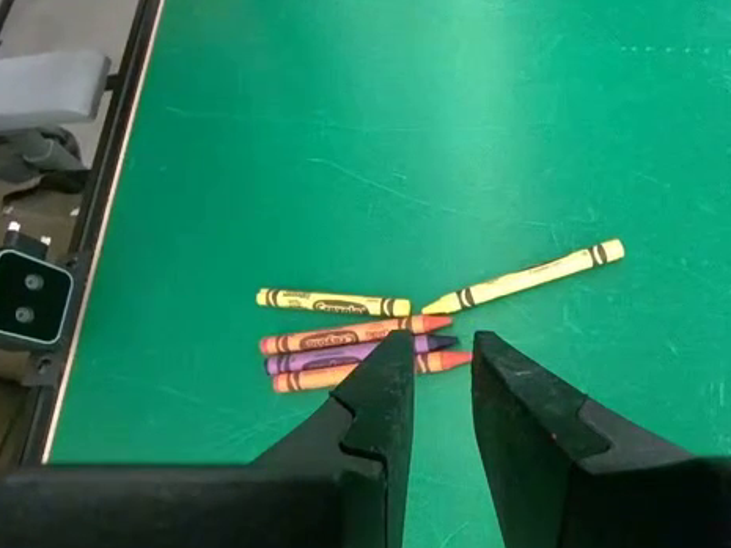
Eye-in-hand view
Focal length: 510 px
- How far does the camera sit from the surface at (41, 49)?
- 190.9cm.
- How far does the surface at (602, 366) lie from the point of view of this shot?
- 20.4cm.
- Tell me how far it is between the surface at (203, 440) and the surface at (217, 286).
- 7.9cm.
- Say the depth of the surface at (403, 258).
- 25.2cm.
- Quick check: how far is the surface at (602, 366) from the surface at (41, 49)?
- 228.3cm.
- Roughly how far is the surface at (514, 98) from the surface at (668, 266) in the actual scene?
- 11.7cm.
